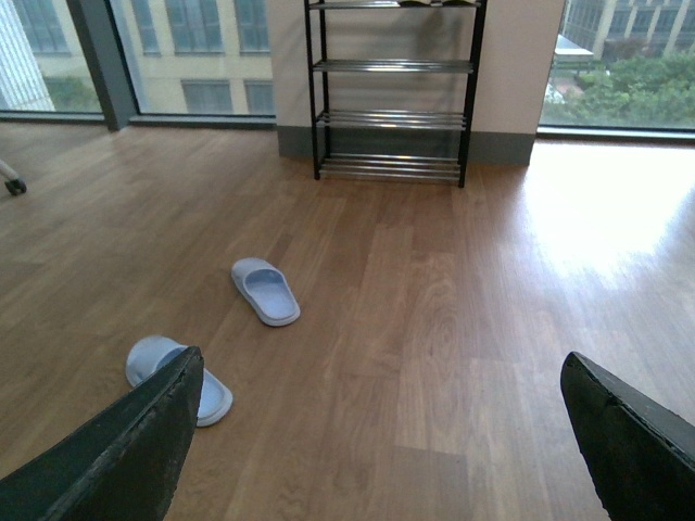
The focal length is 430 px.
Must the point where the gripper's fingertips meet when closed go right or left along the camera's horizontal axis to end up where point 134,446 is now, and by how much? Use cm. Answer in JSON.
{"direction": "left", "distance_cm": 4.3}

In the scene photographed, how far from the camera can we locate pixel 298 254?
114.0 centimetres

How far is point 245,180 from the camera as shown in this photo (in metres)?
1.563

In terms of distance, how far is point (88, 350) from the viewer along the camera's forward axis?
0.839m

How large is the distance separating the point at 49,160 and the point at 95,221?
0.723 meters

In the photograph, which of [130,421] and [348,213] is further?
[348,213]

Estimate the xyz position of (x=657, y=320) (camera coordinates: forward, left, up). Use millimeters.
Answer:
(902, -652, -116)

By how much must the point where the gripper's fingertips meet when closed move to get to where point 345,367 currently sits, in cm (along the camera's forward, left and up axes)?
(70.5, 1.2, -16.7)

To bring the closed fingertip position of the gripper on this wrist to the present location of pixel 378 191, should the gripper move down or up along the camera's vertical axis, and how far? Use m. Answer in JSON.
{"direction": "up", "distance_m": 0.277}

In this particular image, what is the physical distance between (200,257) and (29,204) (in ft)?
2.416

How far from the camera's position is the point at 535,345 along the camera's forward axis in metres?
0.843

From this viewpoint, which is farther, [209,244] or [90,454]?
[209,244]

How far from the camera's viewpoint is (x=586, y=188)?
1504 mm

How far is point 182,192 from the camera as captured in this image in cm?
148.2

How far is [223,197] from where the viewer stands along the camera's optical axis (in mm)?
1445

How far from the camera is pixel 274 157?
177.1 centimetres

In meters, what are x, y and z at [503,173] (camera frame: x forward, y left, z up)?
(1.629, -0.587, 0.350)

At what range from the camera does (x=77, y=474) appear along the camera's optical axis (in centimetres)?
6.2

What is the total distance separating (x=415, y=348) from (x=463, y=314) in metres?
0.156

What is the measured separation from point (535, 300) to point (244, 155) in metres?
1.292

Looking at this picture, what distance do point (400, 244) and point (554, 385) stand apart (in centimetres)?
55.0

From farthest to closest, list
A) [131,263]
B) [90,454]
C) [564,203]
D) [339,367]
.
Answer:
1. [564,203]
2. [131,263]
3. [339,367]
4. [90,454]

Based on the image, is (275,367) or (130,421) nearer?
(130,421)

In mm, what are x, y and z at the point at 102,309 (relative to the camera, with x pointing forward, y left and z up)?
(947, 541, -98)

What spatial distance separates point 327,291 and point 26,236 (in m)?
0.909

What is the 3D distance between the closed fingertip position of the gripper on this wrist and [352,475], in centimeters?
59.8

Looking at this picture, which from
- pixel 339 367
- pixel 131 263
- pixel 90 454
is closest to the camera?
pixel 90 454
